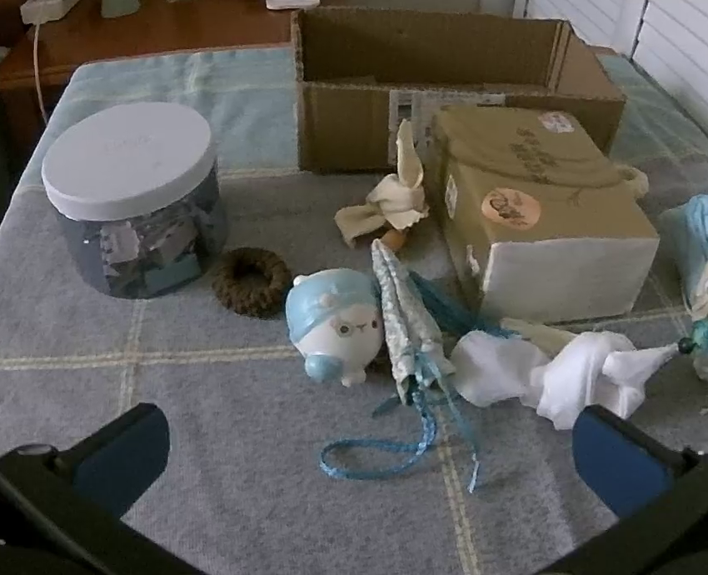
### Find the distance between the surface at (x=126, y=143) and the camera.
Somewhere near 12.3 inches.

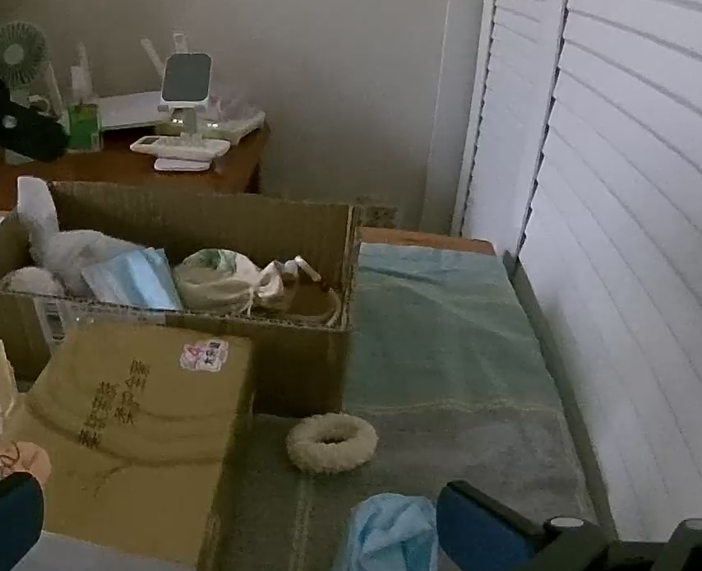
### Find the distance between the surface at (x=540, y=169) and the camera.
Somewhere near 19.5 inches.

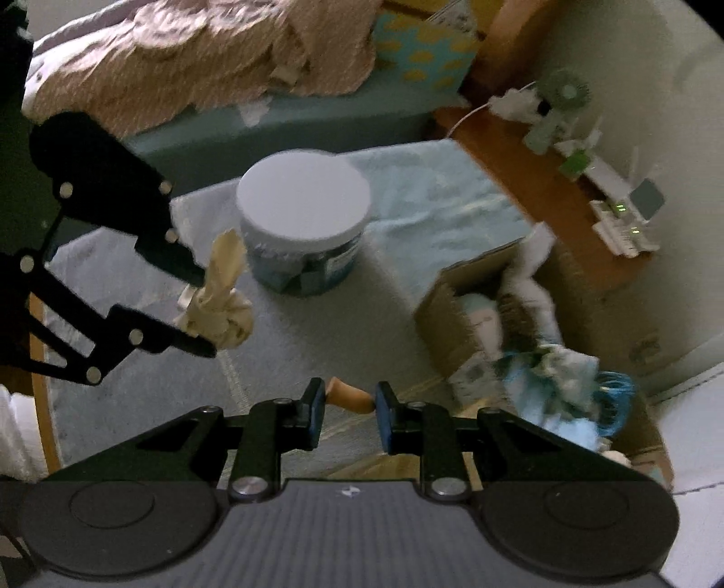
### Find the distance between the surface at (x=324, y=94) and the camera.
Somewhere near 22.2 inches.

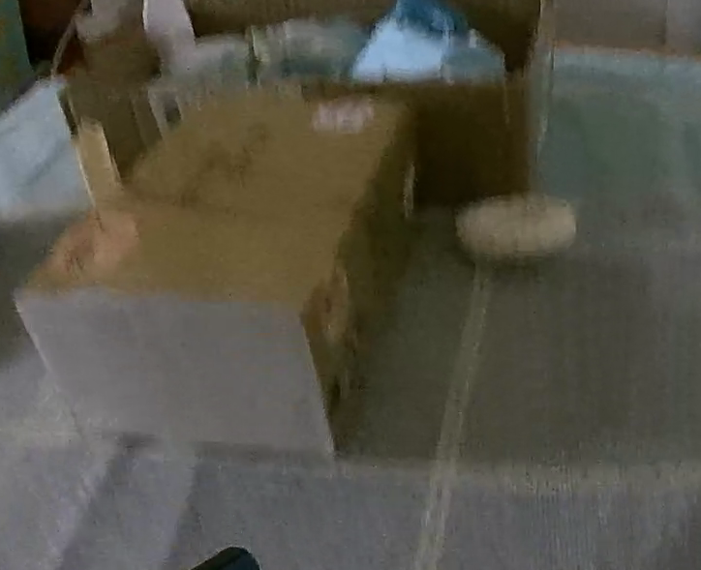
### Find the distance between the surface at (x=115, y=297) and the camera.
Somewhere near 7.5 inches.

